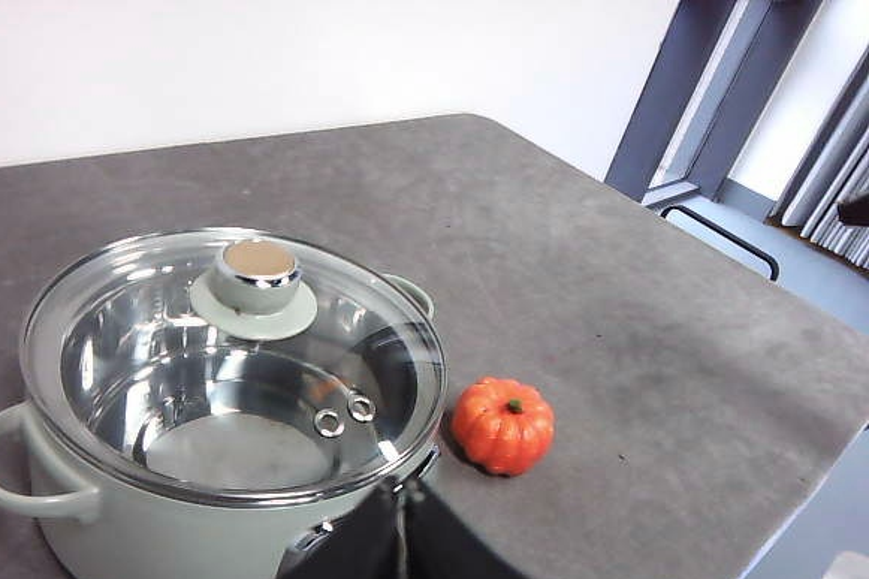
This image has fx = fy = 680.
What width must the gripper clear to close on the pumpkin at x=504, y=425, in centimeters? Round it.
8 centimeters.
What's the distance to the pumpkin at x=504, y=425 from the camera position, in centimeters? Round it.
53 centimeters.
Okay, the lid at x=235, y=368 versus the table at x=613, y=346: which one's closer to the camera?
The lid.
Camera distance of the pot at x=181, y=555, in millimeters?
339 millimeters.
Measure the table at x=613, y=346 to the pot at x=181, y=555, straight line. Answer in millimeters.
528 millimeters.
